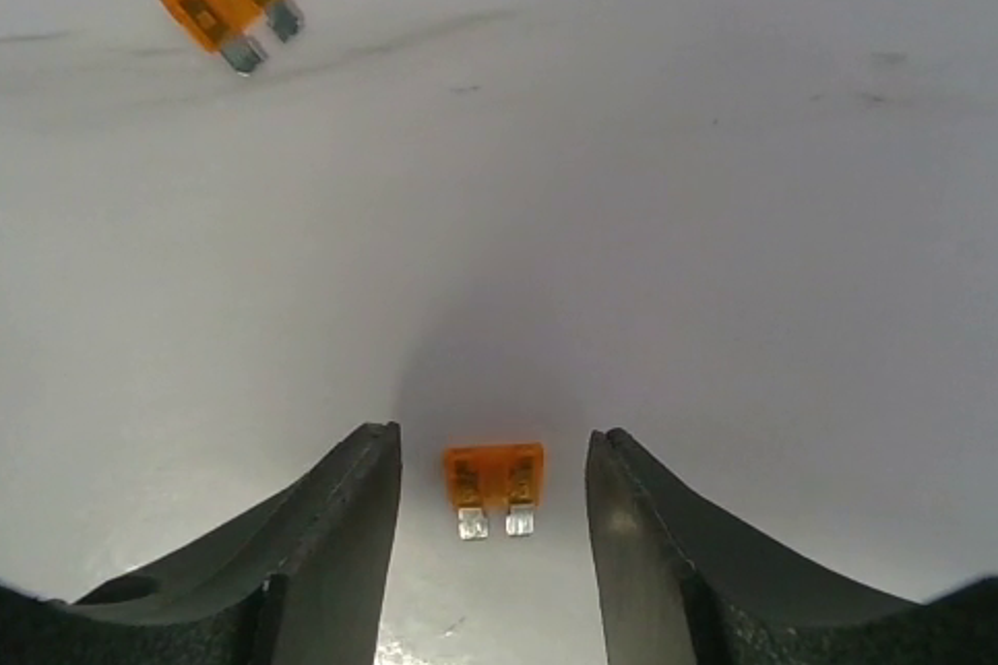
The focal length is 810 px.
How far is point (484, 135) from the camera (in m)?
0.147
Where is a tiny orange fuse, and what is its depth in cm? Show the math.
Pixel: (499, 476)
Endpoints: (448, 493), (541, 489)
Span in pixels = sqrt((541 - 448)^2 + (493 - 489)^2) = 93 px
Real span ≈ 1.8 cm
Distance = focal length * real span / span in pixels = 810 * 1.8 / 93 = 15.7 cm
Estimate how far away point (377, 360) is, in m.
0.153
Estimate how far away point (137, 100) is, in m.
0.142
